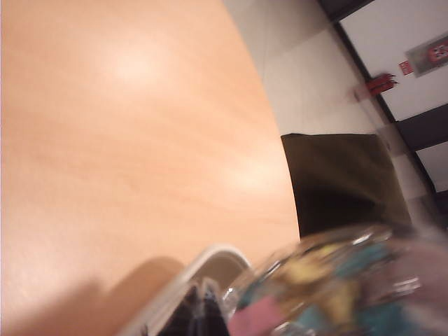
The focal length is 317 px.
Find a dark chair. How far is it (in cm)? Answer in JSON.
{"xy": [342, 179], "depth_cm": 65.9}
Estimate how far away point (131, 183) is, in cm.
24.4
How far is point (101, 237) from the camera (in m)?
0.212
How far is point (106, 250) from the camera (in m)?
0.212
